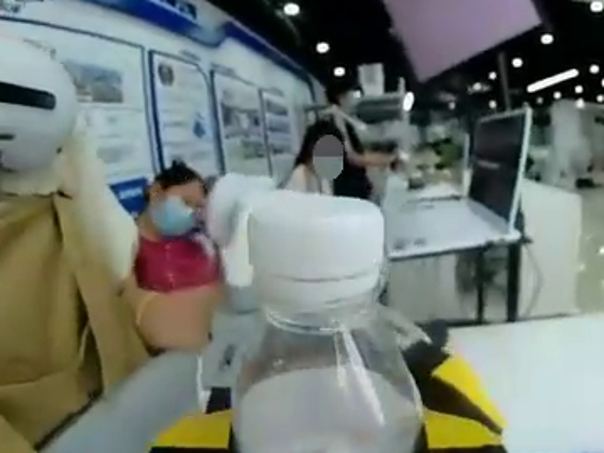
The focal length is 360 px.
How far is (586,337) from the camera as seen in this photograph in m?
0.434

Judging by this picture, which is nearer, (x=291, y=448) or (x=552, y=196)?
(x=291, y=448)

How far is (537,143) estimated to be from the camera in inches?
157.30

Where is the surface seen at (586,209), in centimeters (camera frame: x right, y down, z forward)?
(370.2, -31.8, 360.0)

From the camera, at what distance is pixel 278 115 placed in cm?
378.6

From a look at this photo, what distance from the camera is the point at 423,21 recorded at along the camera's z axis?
0.758 m

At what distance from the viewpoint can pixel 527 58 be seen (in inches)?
149.95

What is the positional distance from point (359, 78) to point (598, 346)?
4820 millimetres

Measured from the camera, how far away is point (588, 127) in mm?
3548

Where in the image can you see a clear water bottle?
(323,443)

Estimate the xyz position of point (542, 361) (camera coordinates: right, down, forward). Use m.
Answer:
(0.357, 0.195, 0.415)

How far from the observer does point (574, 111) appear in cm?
362.8

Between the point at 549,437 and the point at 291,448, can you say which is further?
the point at 549,437

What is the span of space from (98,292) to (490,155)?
794mm

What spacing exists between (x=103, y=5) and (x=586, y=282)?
11.970ft

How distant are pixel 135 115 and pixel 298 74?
125.29 inches

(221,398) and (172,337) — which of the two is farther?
(172,337)

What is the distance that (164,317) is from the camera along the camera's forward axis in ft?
0.961
